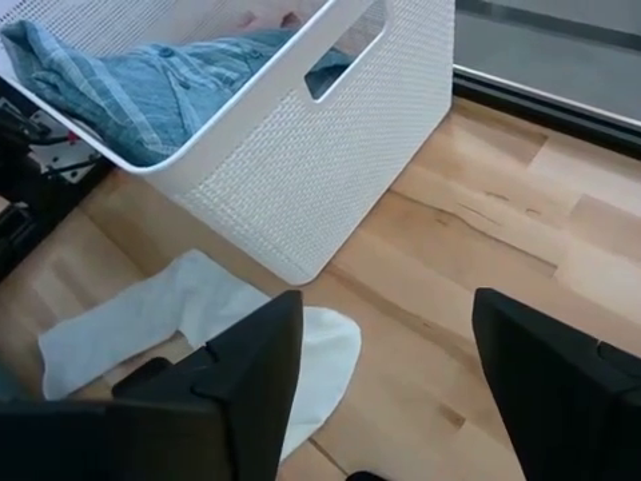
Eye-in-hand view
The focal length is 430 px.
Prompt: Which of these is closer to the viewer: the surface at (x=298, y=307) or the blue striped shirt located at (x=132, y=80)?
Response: surface at (x=298, y=307)

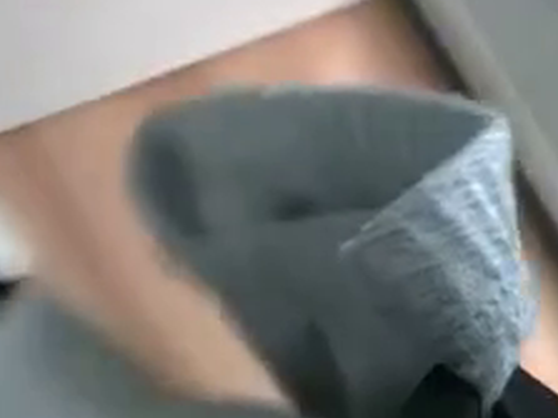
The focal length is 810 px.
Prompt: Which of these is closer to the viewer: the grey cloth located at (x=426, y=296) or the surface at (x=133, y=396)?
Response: grey cloth located at (x=426, y=296)

